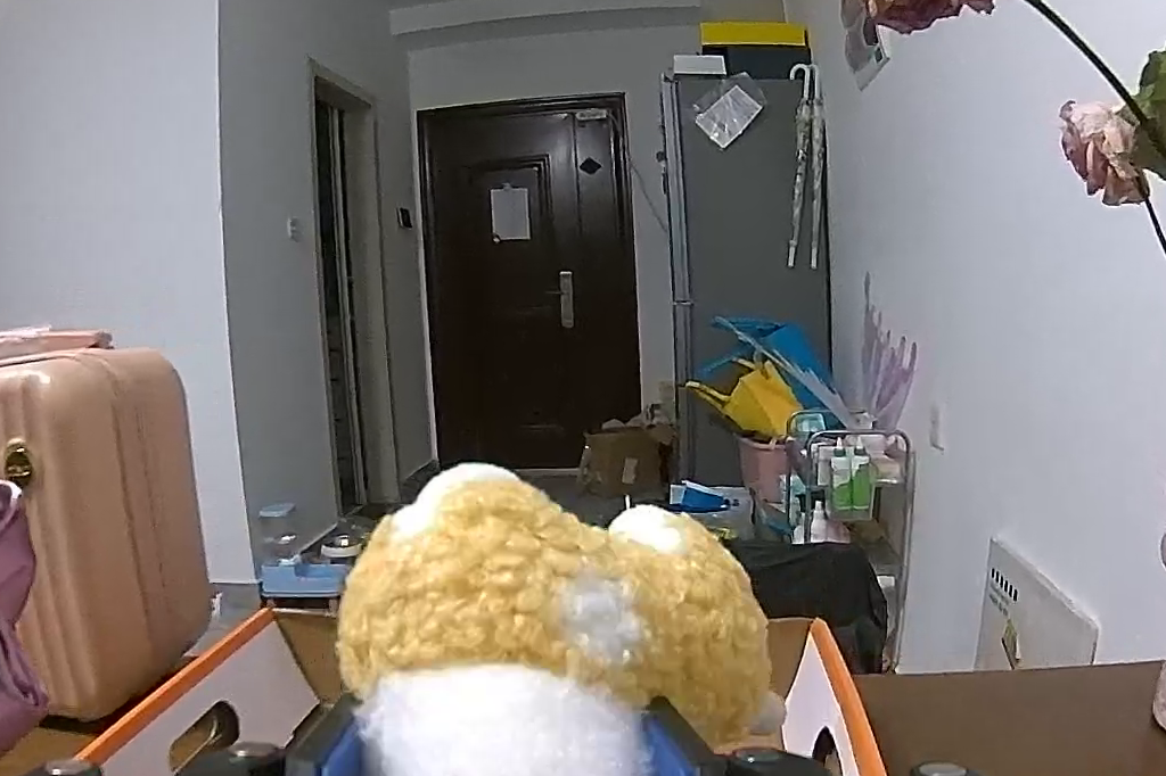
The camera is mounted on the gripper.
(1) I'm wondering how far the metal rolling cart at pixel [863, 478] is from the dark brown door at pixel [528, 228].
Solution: Close to 3.255 m.
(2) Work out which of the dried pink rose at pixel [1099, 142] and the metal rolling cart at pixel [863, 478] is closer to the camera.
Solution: That would be the dried pink rose.
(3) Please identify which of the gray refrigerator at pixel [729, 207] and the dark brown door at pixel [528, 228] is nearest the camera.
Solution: The gray refrigerator is in front.
